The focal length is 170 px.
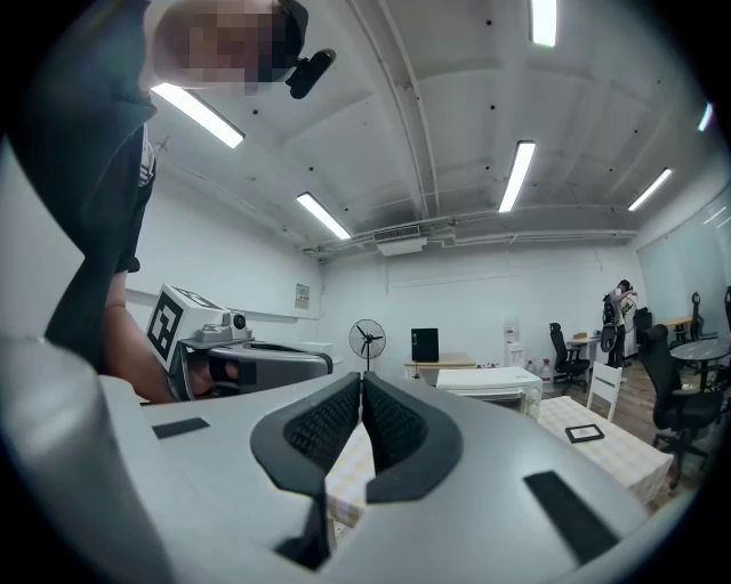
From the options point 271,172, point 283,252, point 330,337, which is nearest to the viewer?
point 271,172

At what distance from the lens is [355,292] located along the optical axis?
4045 mm

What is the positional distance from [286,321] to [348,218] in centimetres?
244.3

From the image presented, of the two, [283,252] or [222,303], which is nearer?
[222,303]

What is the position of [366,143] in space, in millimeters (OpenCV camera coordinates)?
(12, -1866, 1804)

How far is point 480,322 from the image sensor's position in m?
2.91

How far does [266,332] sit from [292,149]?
2.98 metres

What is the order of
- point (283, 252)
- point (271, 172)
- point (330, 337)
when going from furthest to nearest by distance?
point (330, 337), point (283, 252), point (271, 172)

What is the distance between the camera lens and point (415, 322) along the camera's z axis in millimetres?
3413

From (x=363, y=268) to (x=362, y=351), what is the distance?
1918 millimetres

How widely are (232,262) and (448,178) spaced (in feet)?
12.33

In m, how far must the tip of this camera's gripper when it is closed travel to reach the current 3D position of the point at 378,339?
3.21

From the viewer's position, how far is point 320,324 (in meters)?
4.20

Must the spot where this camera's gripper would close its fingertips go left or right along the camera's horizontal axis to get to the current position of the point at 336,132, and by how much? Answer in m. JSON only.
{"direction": "left", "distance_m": 0.337}

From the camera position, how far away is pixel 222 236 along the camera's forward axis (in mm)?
2229

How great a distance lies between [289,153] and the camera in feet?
5.90

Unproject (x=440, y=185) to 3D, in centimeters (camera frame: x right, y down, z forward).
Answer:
(126.2, -176.9, 252.1)

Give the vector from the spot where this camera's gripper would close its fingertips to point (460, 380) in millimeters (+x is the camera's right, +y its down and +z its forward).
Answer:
(394, 312, 496)

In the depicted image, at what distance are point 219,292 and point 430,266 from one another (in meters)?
3.87

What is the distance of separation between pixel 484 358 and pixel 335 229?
11.564 ft

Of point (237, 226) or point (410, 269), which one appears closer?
point (237, 226)

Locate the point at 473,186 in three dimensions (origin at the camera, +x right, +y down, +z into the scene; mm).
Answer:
(1900, -1829, 2486)

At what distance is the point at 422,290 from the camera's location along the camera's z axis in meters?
3.49

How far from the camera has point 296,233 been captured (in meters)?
3.18

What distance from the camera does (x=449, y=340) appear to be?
3.09 meters

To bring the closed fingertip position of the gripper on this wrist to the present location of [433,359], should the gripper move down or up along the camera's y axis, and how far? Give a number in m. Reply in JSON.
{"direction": "down", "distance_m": 0.926}

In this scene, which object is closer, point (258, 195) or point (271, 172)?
point (271, 172)
